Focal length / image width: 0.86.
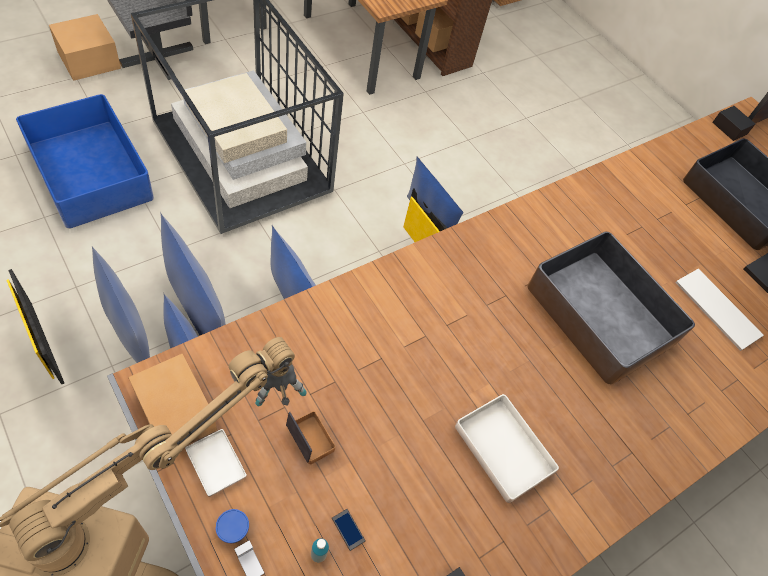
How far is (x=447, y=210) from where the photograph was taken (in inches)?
154.15

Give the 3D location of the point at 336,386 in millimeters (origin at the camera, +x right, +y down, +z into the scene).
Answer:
(-203, 422, 2838)

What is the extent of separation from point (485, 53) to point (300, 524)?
4.568 metres

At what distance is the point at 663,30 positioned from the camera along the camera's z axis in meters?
5.609

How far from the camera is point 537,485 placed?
2.717 metres

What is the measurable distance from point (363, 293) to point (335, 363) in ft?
1.287

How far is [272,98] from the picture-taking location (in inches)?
182.38

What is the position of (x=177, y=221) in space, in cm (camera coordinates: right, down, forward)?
(-136.1, -43.8, 436.6)

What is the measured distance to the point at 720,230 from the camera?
3.657 metres

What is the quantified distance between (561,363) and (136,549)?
1924 millimetres

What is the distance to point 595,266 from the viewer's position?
11.090ft

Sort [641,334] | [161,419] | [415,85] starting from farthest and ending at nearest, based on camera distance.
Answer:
1. [415,85]
2. [641,334]
3. [161,419]

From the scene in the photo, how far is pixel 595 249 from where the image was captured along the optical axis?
340.4 centimetres

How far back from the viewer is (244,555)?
240.8cm

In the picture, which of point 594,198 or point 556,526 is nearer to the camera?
point 556,526

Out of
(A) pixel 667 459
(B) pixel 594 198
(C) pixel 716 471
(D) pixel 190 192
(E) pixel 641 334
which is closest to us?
(A) pixel 667 459

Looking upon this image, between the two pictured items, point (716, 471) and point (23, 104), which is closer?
point (716, 471)

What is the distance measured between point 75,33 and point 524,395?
4.199 metres

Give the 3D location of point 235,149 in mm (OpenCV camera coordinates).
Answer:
(-942, -878, 4203)

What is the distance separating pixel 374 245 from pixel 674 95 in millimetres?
3208

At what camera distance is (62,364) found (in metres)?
3.723

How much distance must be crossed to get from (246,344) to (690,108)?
462.3 cm

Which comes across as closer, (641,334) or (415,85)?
(641,334)
